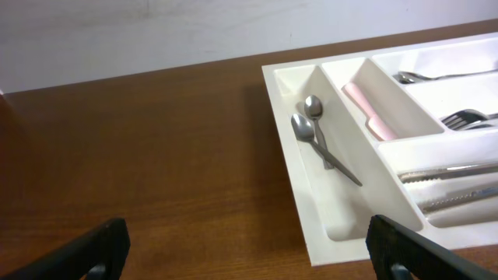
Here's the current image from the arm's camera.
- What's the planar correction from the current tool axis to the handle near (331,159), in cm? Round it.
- right 10 cm, down 8 cm
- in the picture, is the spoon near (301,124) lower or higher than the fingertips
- higher
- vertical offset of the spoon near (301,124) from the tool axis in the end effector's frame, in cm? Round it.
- down 6 cm
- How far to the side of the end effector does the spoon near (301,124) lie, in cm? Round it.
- right 7 cm
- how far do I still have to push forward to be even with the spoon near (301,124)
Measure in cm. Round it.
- 25 cm
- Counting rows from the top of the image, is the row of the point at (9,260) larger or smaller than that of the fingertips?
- larger
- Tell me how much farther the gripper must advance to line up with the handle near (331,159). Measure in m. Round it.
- 0.20 m
